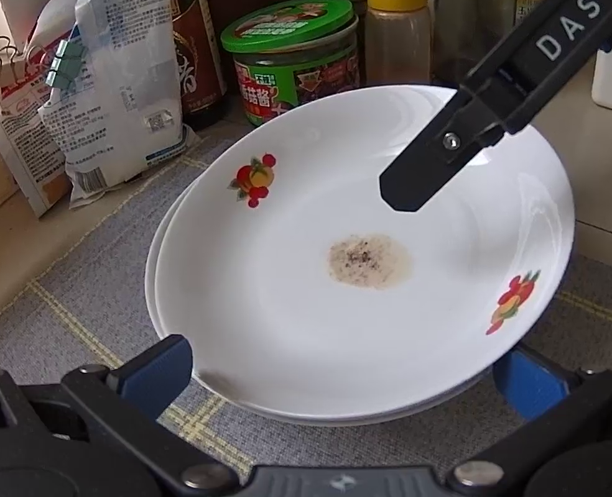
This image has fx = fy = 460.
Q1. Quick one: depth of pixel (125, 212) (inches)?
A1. Its depth is about 11.8 inches.

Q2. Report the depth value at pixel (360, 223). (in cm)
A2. Pixel (360, 223) sits about 21.2 centimetres away.

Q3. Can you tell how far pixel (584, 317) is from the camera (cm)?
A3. 19.1 centimetres from the camera.

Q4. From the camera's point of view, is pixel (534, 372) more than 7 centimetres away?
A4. yes

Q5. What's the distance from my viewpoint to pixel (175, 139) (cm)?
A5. Somewhere near 32.0 centimetres.

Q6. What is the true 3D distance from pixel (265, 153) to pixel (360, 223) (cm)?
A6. I'd say 6.0 centimetres.

